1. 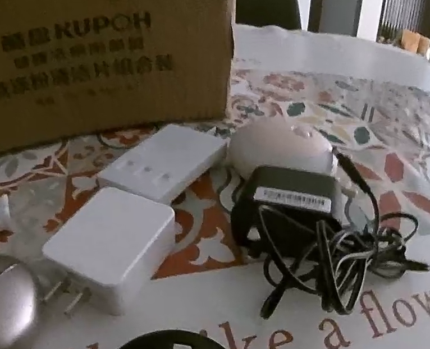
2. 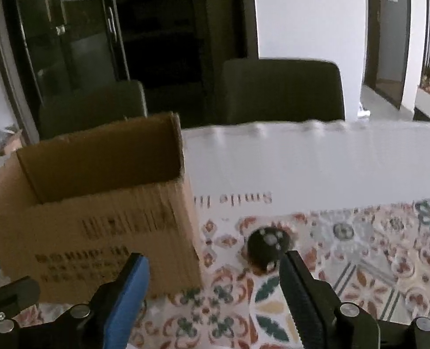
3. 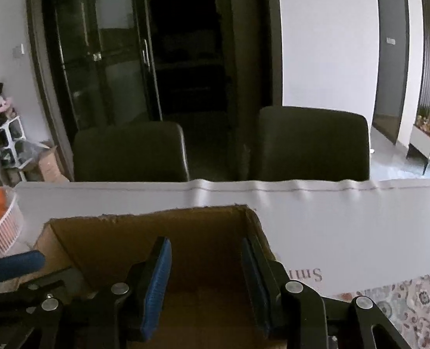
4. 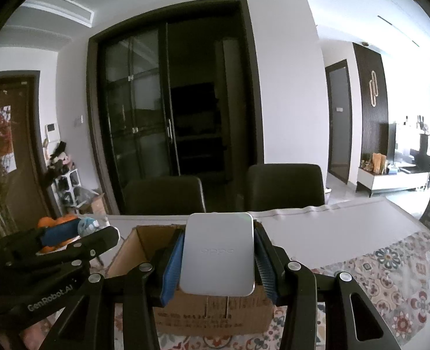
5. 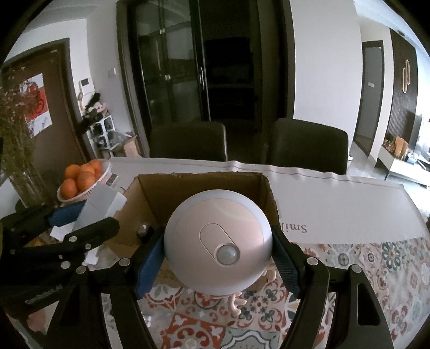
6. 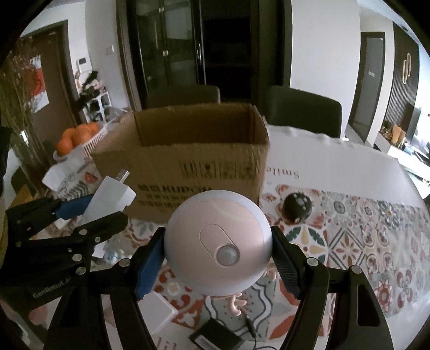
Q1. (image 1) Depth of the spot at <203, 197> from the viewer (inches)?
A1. 8.2

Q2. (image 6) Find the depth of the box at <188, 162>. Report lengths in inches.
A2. 6.8

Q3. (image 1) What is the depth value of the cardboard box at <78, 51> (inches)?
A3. 8.7

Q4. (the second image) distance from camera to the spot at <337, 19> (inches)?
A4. 45.1

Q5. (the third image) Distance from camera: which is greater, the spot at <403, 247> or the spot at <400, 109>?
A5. spot at <400, 109>

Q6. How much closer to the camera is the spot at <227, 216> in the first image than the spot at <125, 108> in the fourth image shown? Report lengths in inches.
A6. 49.3

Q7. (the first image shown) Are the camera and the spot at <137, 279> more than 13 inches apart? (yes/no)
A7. no

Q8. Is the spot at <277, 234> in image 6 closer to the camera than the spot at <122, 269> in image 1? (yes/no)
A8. yes

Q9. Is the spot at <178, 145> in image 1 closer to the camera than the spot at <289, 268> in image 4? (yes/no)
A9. no

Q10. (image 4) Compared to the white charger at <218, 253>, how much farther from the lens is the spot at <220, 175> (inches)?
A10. 63.2

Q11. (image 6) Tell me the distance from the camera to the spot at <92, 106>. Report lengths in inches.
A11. 52.2

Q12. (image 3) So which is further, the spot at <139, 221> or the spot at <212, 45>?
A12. spot at <212, 45>

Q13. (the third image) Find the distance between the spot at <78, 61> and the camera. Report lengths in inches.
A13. 50.5

